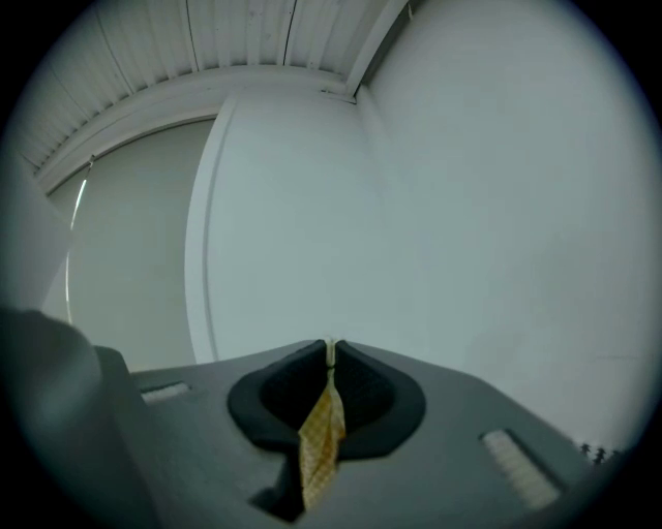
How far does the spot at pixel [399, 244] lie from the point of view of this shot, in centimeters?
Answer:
76.2 cm
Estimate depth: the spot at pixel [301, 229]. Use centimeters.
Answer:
71.3 cm
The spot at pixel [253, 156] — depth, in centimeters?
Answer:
68.0 cm
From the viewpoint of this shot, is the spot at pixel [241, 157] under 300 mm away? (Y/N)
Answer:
N
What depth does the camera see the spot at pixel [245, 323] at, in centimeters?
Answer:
60.7 cm
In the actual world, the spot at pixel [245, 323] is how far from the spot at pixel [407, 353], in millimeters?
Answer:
819 mm
